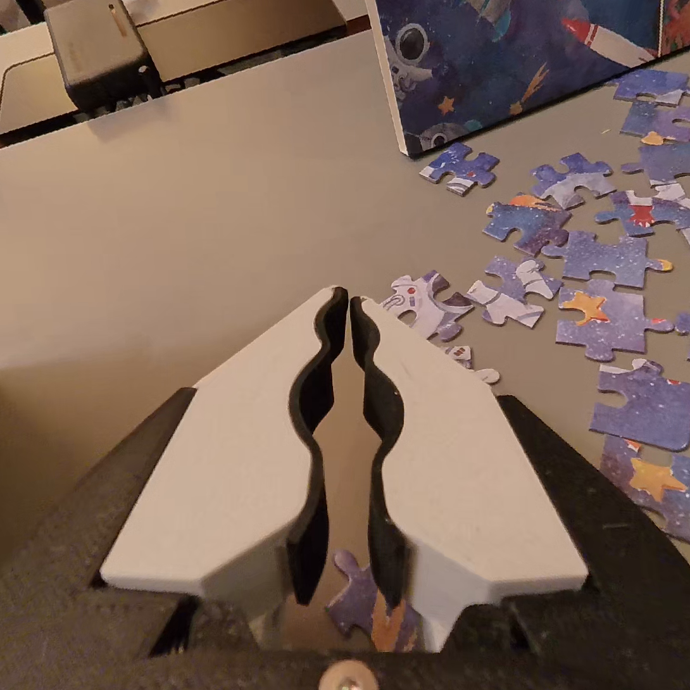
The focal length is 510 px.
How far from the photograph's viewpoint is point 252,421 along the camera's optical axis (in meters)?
0.089

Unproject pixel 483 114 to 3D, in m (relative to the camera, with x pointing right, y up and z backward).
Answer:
(0.073, 0.121, -0.264)

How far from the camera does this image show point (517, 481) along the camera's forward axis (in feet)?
0.253

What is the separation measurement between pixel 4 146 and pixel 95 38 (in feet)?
0.324

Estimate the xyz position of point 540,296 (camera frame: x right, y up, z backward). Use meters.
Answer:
(0.082, 0.020, -0.210)

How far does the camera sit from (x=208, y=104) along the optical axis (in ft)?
1.091

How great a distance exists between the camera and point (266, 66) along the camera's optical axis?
34.5 cm

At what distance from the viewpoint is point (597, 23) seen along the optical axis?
0.838ft

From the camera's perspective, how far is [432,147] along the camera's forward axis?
0.872 ft

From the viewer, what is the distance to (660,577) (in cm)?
6.4

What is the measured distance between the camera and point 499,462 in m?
0.080

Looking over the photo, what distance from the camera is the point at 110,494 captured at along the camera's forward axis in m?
0.076

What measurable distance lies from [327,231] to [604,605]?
21.4cm

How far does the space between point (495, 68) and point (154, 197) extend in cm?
19.4

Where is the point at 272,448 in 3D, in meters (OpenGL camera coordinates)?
(-0.011, -0.017, -0.084)
